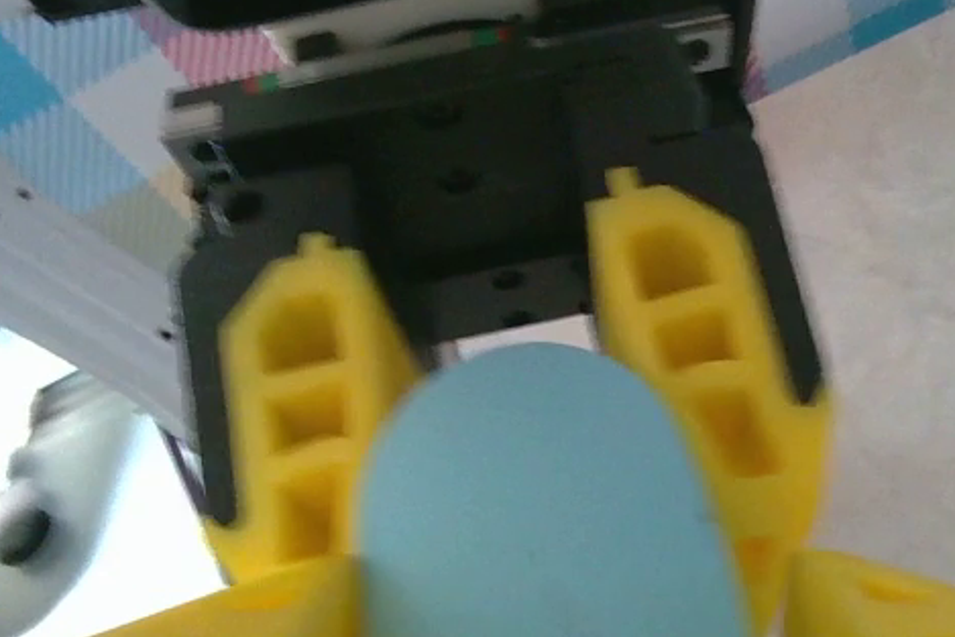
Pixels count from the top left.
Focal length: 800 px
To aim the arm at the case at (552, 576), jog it 0.2 cm to the left and 0.9 cm up.
